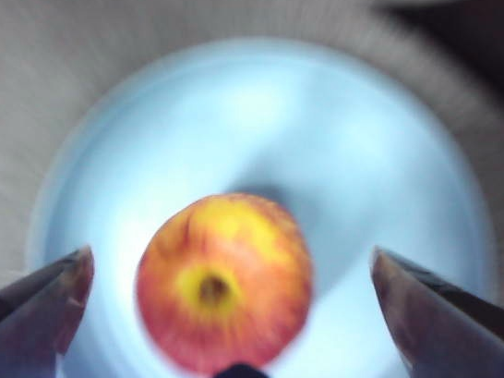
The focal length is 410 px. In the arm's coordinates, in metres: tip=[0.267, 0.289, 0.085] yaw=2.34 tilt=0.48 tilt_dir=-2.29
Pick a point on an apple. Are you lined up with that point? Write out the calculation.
Apple: pixel (222, 280)
Where the gripper would land: (234, 257)
Gap right in the picture ~ -0.003 m
Gap up in the picture ~ -0.008 m
Picture right, in the arm's axes = (cos(yaw), sin(yaw)) = (cos(2.34), sin(2.34)) = (-0.696, 0.718)
Picture up, in the arm's axes = (-sin(yaw), cos(yaw)) = (-0.718, -0.696)
Move = gap right * picture right + gap up * picture up = -0.003 * (-0.696, 0.718) + (-0.008) * (-0.718, -0.696) = (0.008, 0.003) m
New position = tip + move = (0.267, 0.289) + (0.008, 0.003) = (0.275, 0.292) m
Length of the move = sqrt(0.008**2 + 0.003**2) = 0.009 m
Lined up (within 0.02 m)? 0.009 < 0.02, so yes
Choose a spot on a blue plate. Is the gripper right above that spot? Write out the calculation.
Blue plate: pixel (375, 169)
Where the gripper would land: (234, 257)
Gap right in the picture ~ 0.066 m
Gap up in the picture ~ 0.038 m
Picture right, in the arm's axes = (cos(yaw), sin(yaw)) = (cos(2.34), sin(2.34)) = (-0.696, 0.718)
Picture up, in the arm's axes = (-sin(yaw), cos(yaw)) = (-0.718, -0.696)
Move = gap right * picture right + gap up * picture up = 0.066 * (-0.696, 0.718) + 0.038 * (-0.718, -0.696) = (-0.073, 0.021) m
New position = tip + move = (0.267, 0.289) + (-0.073, 0.021) = (0.194, 0.310) m
Length of the move = sqrt((-0.073)**2 + 0.021**2) = 0.076 m
Lined up (within 0.02 m)? 0.076 >= 0.02, so no
